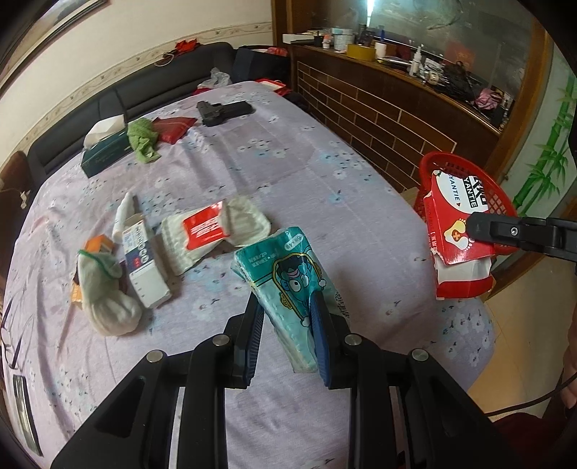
At what distance from the camera does the table at x=289, y=162 appear?
[a] 23.4 in [b] 3.7 in [c] 6.8 in [d] 12.6 in
d
Tell me the distance from the viewpoint to the teal tissue pack at x=285, y=274.
[a] 2.8 in [b] 1.7 in [c] 7.1 in [d] 4.4 in
d
What's the camera's distance to point x=309, y=207?
[a] 5.4 in [b] 10.6 in
b
What's farther from the viewpoint: point x=377, y=308 or point x=426, y=357?
[a] point x=377, y=308 [b] point x=426, y=357
a
How far is point x=238, y=225 from where the picture was taken?
[a] 3.3 in [b] 5.3 in [c] 13.6 in [d] 8.5 in
d
Range to point x=113, y=189?
[a] 12.4 in [b] 8.6 in
a
Quick one: depth of point x=251, y=77?
[a] 40.3 in [b] 19.0 in
a
